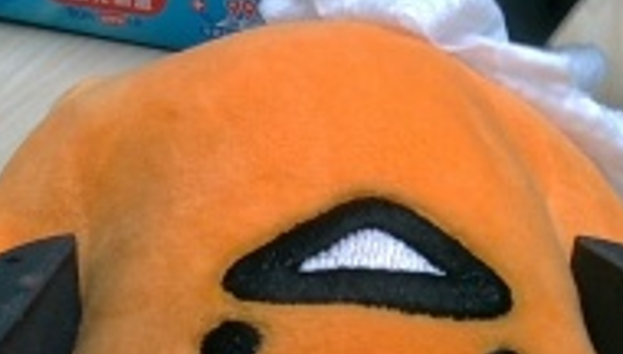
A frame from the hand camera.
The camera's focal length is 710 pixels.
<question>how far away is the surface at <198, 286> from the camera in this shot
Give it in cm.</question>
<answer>7.8 cm.</answer>
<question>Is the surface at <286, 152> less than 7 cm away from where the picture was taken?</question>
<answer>No.</answer>
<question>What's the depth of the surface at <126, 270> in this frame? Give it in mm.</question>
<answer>85 mm.</answer>
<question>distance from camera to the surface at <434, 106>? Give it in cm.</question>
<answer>9.6 cm.</answer>
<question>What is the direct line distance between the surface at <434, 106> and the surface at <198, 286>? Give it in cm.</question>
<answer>4.0 cm.</answer>
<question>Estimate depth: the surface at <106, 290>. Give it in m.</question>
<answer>0.085 m.</answer>
